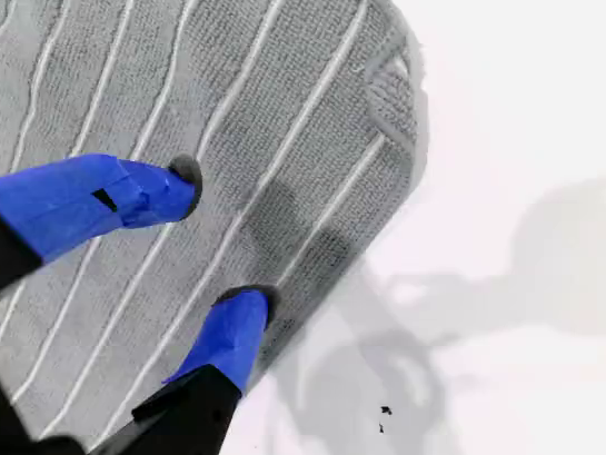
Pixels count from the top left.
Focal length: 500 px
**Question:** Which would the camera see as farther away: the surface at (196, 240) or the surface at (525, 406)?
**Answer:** The surface at (196, 240).

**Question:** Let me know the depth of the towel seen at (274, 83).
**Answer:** Around 16.1 cm.

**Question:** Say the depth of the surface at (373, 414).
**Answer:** Around 18.8 cm.

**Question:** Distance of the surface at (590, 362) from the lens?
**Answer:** Around 14.9 cm.

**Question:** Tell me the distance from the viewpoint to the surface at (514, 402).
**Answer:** Around 16.3 cm.

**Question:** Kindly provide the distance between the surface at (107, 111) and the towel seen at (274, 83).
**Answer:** Around 7.5 cm.

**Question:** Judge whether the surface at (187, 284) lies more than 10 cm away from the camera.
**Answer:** Yes.

